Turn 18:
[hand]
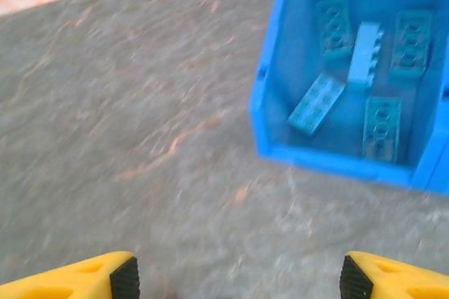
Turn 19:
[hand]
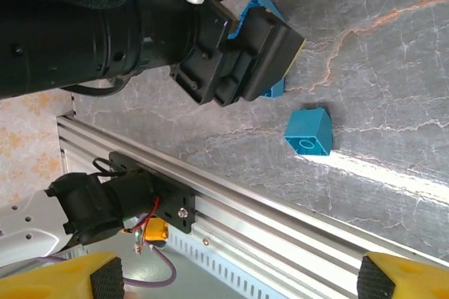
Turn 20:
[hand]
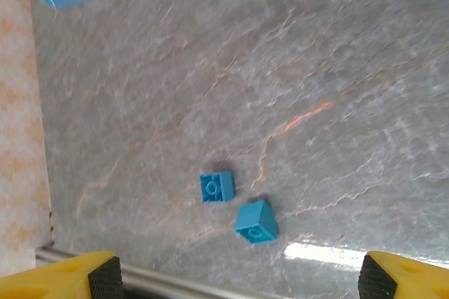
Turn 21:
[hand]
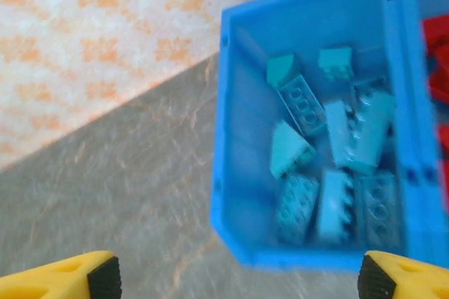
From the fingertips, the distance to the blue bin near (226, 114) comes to 19.6 cm.
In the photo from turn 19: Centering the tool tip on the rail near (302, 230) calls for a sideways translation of 6.6 cm right.
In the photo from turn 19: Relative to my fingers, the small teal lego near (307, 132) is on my right.
